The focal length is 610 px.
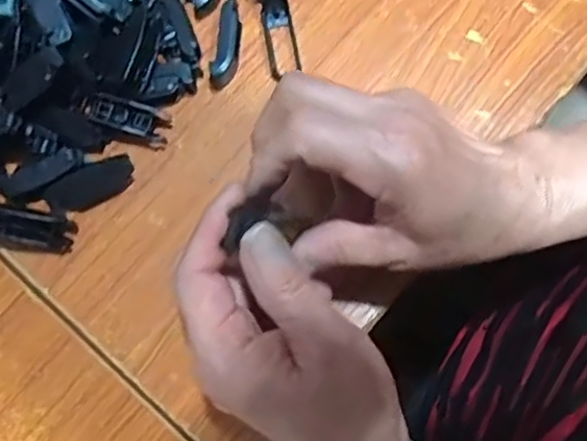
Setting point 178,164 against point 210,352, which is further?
point 178,164

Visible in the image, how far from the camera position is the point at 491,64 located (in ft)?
1.164

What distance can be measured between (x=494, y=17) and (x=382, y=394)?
0.239m

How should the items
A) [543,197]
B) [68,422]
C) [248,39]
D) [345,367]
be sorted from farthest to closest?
[248,39] → [68,422] → [543,197] → [345,367]

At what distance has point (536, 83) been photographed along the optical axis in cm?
34.9

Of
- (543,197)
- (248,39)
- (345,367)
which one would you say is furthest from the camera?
(248,39)

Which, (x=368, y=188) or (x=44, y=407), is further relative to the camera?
(x=44, y=407)

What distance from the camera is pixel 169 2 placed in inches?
14.57

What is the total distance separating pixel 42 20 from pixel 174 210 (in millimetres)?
128

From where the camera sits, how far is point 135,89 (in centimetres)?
34.9

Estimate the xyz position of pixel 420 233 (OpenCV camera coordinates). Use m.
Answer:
(0.054, 0.005, 0.257)

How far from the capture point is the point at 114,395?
0.338m

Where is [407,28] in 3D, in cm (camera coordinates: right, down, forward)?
(6.9, -11.6, 36.7)

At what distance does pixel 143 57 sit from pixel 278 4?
0.087 meters

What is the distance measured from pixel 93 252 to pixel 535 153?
24.5 cm

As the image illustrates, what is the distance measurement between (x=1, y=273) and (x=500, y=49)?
1.042ft

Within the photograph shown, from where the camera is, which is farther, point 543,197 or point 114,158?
point 114,158

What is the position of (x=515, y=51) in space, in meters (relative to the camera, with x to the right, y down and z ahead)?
(0.132, -0.101, 0.355)

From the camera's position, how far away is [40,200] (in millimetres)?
355

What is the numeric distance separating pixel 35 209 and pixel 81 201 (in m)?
0.025

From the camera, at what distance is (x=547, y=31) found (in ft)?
1.166

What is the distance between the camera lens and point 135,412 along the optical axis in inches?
13.16

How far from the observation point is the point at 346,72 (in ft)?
1.192
